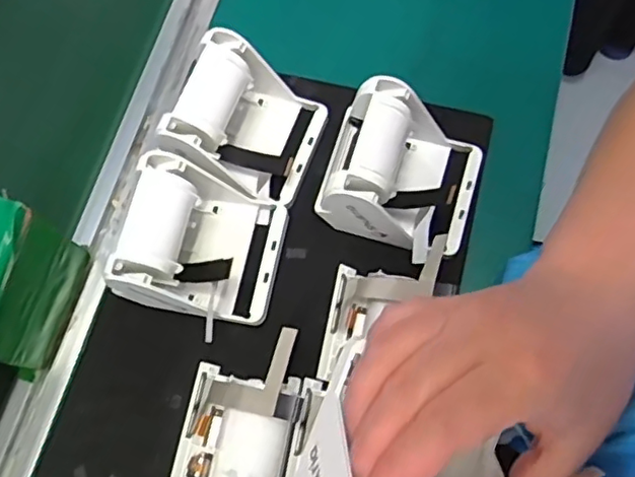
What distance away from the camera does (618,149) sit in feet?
1.125

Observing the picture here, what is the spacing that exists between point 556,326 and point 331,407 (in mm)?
102

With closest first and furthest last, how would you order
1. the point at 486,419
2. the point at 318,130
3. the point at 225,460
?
the point at 486,419
the point at 225,460
the point at 318,130

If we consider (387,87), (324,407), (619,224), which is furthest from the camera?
(387,87)

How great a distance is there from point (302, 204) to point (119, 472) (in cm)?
22.9

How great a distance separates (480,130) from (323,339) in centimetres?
20.2

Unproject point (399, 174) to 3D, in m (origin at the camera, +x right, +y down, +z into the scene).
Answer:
(0.064, -0.050, 0.472)

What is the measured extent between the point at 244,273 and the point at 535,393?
26.1cm

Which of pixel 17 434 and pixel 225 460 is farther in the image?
pixel 17 434

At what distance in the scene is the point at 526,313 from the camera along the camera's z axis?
0.803 feet

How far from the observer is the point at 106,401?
41.9 cm

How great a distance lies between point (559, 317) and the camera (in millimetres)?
251

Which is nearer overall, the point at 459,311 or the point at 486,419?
the point at 486,419

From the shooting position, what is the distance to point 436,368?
9.13 inches

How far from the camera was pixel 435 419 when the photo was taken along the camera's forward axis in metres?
0.219

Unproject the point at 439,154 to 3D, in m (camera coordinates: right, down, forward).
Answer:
(0.095, -0.065, 0.470)

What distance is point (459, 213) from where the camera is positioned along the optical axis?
1.453 ft

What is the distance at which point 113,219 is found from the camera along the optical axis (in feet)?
1.566

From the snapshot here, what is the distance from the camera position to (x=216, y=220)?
45.6 cm

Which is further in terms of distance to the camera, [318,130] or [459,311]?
[318,130]

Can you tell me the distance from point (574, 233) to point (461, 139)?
17.5 cm

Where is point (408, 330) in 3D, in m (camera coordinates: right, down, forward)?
(0.037, 0.038, 0.250)

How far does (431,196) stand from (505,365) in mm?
205
